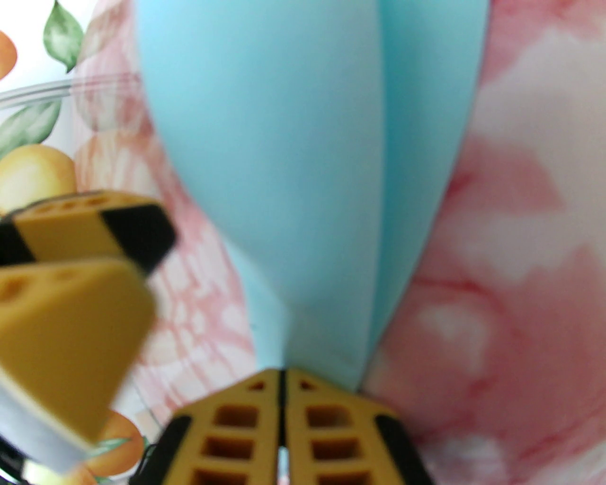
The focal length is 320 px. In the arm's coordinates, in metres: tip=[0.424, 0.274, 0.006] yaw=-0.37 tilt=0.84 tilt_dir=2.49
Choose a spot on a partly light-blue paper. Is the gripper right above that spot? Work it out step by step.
Partly light-blue paper: pixel (312, 123)
Going straight down, the gripper lands at: (302, 383)
Gap right in the picture ≈ 0.007 m
Gap up in the picture ≈ 0.076 m
Picture right, in the arm's axes = (cos(yaw), sin(yaw)) = (cos(-0.37), sin(-0.37)) = (0.932, -0.362)
Picture up, in the arm's axes = (-sin(yaw), cos(yaw)) = (0.362, 0.932)
Move = gap right × picture right + gap up × picture up = 0.007 × (0.932, -0.362) + 0.076 × (0.362, 0.932) = (0.034, 0.068) m
Target = tip + move = (0.424, 0.274) + (0.034, 0.068) = (0.458, 0.342) m
Distance to move = √(0.034² + 0.068²) = 0.076 m
Lined up (within 0.02 m)? 0.076 ≥ 0.02, so no
